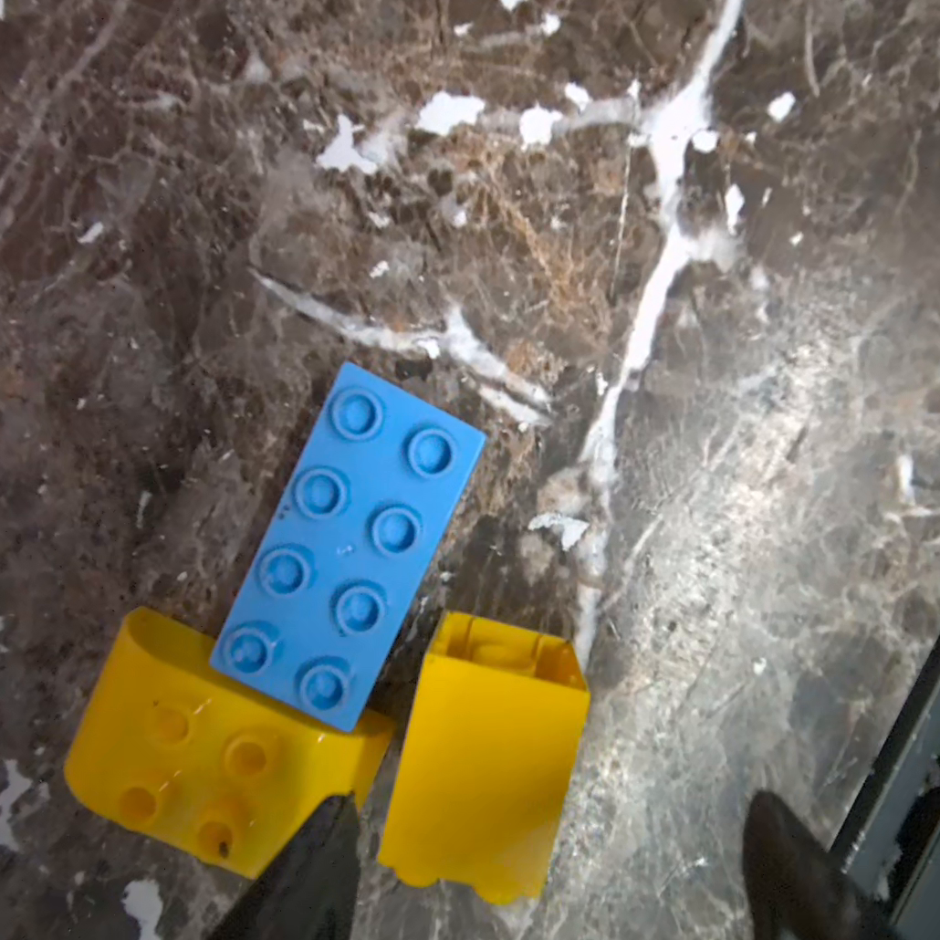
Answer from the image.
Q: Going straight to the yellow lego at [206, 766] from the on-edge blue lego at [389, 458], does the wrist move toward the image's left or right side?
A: Left.
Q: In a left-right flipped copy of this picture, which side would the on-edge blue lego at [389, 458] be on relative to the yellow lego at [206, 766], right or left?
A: Left.
